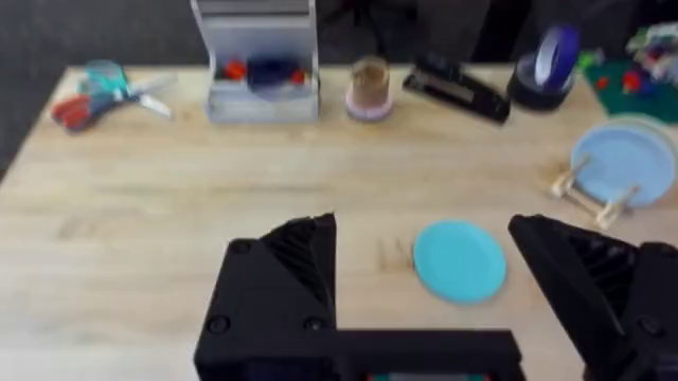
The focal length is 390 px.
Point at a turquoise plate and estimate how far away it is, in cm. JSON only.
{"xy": [459, 260], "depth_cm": 49.5}
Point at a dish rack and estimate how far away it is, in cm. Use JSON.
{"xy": [609, 215], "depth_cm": 51.9}
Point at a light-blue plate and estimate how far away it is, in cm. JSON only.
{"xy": [623, 161], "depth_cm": 49.0}
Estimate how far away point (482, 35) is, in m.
1.597
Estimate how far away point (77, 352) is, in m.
0.440
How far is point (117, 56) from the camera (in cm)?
213.8
